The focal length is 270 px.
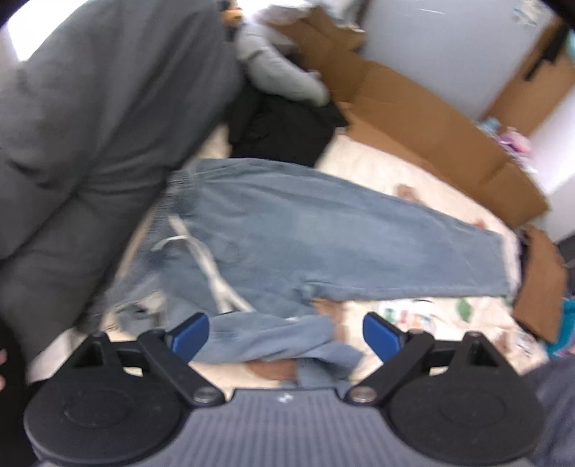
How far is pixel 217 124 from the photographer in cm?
52.8

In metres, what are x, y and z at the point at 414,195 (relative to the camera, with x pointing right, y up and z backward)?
(0.337, 0.141, -0.638)

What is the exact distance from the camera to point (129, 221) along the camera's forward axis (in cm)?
43.0

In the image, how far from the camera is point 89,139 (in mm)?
283

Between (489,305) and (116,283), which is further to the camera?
(489,305)

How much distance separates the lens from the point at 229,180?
0.520 m

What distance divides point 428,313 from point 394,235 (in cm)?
19.3

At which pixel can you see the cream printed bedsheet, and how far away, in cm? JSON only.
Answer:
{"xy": [431, 316], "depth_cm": 50.9}

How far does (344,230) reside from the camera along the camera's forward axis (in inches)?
21.17

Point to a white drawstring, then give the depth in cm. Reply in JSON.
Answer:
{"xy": [212, 266], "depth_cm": 45.7}

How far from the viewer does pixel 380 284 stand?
51.2 cm

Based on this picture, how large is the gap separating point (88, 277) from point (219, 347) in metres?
0.263

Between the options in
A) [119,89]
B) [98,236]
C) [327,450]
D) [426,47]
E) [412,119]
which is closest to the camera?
[327,450]

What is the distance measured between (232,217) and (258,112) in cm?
24.9

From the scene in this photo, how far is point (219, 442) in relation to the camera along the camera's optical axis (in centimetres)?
4.1

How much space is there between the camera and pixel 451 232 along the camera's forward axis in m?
0.613

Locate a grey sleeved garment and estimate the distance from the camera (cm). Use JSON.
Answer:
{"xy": [280, 72], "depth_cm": 47.8}

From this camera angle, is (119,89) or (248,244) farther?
(248,244)

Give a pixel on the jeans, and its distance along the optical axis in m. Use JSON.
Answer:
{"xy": [323, 230], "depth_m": 0.525}

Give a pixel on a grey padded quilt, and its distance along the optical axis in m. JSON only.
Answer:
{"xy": [90, 125], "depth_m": 0.271}

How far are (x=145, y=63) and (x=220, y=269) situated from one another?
37.8cm

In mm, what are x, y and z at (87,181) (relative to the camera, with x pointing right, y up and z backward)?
(-320, 105, -321)
